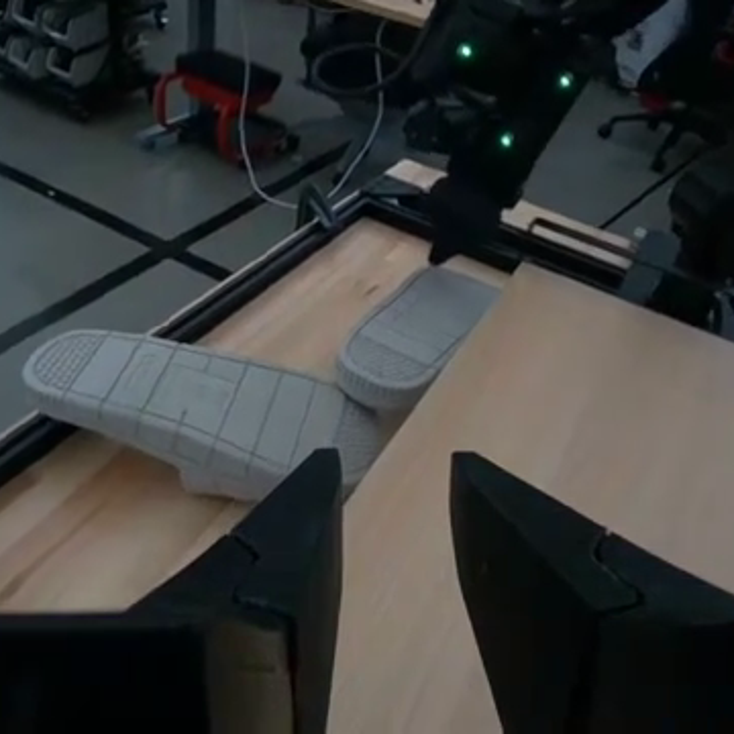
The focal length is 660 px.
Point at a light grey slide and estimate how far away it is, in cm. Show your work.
Pixel: (231, 416)
Edges: (183, 487), (217, 354)
Size in pixels = √((217 - 183)² + (487 - 354)²) = 137 px
True size ≈ 9.8 cm
Distance = focal length × true size / size in pixels = 660 × 9.8 / 137 = 47.2 cm
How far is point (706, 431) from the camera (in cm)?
36.1
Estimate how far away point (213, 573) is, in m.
0.066
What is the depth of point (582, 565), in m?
0.067
